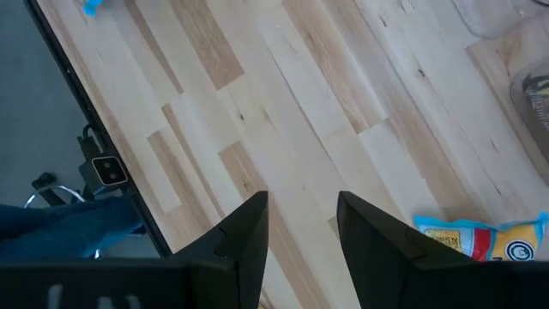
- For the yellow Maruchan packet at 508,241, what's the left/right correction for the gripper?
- right: 21.5 centimetres
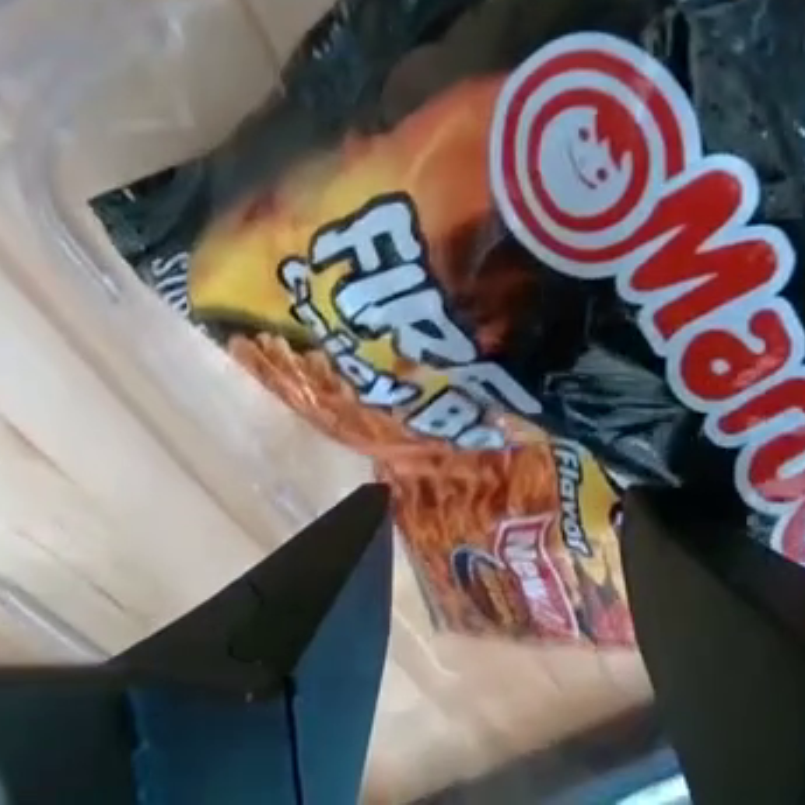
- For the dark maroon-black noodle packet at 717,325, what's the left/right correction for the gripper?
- right: 2.1 centimetres
